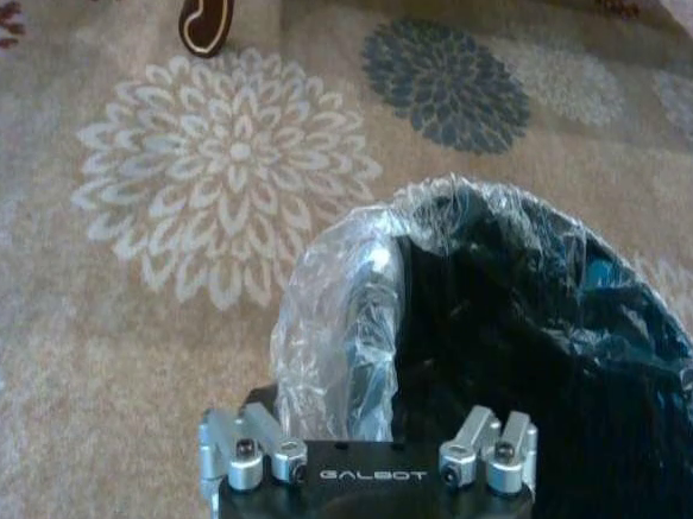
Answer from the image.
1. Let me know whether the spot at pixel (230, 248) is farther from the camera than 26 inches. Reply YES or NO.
NO.
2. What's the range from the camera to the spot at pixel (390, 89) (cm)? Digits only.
75.8
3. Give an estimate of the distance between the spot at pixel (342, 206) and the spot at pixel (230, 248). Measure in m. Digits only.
0.176
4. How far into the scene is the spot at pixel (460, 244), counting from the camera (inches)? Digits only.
8.7
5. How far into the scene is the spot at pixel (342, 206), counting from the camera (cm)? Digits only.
59.0
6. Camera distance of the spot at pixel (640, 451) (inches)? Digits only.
8.6
